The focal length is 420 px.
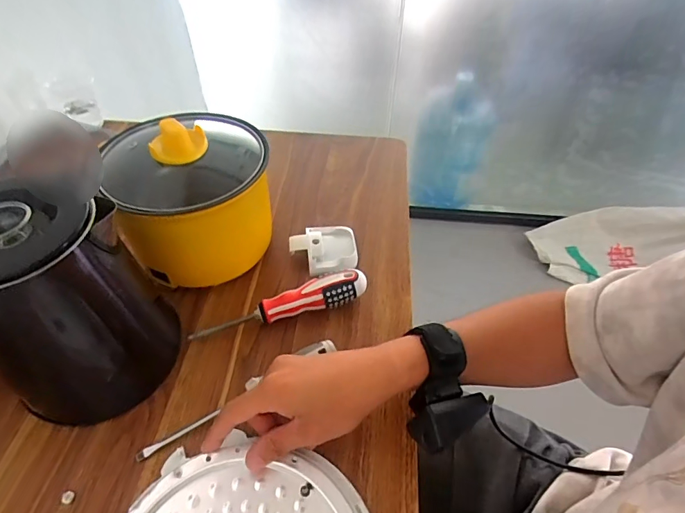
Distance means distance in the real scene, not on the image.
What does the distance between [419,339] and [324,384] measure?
3.37 inches

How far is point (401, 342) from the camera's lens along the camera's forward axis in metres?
0.343

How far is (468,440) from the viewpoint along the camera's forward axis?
1.609 feet

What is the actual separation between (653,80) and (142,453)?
4.983 ft

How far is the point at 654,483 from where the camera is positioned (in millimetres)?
264

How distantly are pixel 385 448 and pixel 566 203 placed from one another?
1.529 metres

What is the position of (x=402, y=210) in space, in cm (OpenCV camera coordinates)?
(8.3, -6.4, 57.7)

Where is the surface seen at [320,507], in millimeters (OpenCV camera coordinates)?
(-16, 189, 313)

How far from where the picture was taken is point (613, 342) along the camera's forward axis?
1.089 ft

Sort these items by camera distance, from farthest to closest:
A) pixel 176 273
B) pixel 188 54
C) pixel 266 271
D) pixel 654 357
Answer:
1. pixel 188 54
2. pixel 266 271
3. pixel 176 273
4. pixel 654 357

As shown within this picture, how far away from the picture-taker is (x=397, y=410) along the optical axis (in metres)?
0.371

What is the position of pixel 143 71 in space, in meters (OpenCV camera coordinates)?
(-0.555, -0.514, 1.161)

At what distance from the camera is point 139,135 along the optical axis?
1.411ft

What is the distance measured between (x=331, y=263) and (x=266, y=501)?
0.251 meters

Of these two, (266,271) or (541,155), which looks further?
(541,155)

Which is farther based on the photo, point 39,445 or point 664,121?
point 664,121

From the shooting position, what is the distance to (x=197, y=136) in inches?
16.52

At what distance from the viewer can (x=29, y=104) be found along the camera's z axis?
716 mm

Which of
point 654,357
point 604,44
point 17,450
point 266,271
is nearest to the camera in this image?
point 654,357

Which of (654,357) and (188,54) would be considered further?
(188,54)

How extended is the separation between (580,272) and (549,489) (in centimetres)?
118.3

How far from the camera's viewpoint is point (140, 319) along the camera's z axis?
1.269ft

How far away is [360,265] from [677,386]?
0.305 metres
